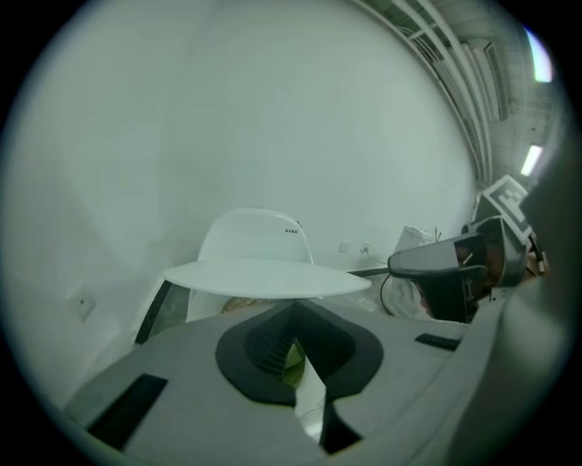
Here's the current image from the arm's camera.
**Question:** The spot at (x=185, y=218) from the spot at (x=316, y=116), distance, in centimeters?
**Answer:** Just about 88.2 cm.

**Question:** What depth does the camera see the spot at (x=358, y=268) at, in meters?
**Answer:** I'd estimate 1.143 m.

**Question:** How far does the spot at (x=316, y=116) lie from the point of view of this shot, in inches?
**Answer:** I'd say 23.0 in.

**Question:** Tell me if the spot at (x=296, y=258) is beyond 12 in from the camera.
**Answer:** yes

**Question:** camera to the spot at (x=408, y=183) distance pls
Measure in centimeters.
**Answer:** 92.1 cm, roughly.

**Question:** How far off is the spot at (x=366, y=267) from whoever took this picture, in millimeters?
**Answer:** About 1172 mm from the camera.

